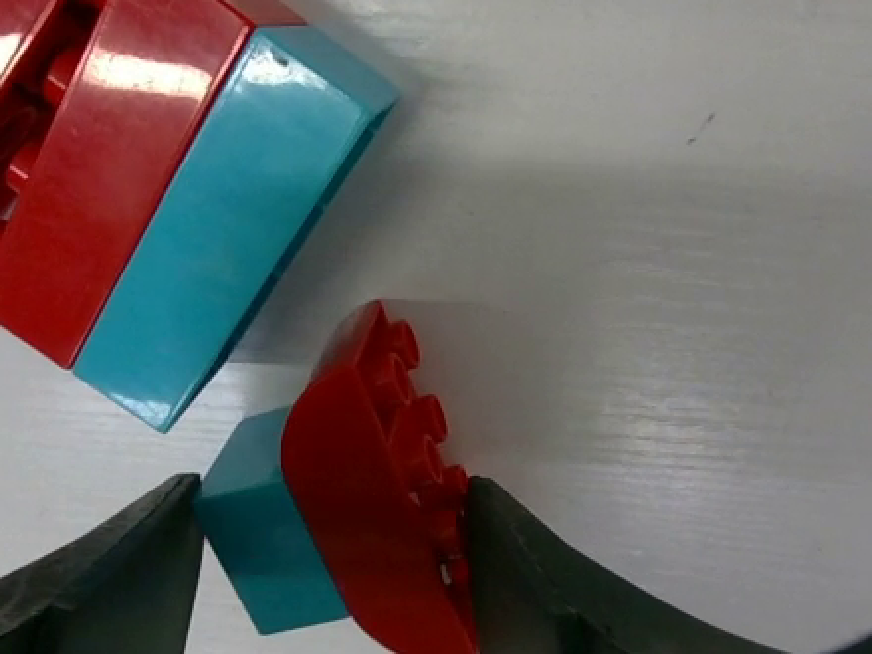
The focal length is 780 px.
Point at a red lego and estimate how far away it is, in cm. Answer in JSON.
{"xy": [377, 498], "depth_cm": 12.5}
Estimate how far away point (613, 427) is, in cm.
15.1
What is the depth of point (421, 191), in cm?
13.7
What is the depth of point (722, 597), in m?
0.164
